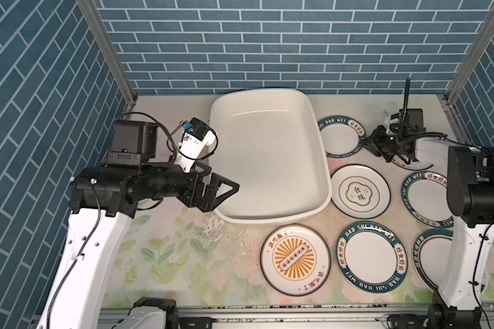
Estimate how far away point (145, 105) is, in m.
1.23
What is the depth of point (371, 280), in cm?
82.2
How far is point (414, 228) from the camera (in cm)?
92.3
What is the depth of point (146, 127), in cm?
53.6
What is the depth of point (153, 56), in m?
1.14
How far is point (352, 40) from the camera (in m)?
1.09
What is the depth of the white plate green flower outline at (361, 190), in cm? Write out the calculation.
Physical span ≈ 17.3 cm
Edge pixels: (361, 162), (361, 219)
Span in pixels = 219 - 162 = 57 px
Focal length ≈ 340 px
Distance from the camera = focal length · physical span / span in pixels = 340 · 17.3 / 57 = 103.2 cm
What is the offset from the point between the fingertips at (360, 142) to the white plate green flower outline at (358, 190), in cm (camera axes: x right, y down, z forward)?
-2.4, 13.8, -8.3
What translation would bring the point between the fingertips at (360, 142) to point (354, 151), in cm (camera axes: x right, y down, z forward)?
-2.4, 2.6, -2.2
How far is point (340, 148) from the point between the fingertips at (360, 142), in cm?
6.3
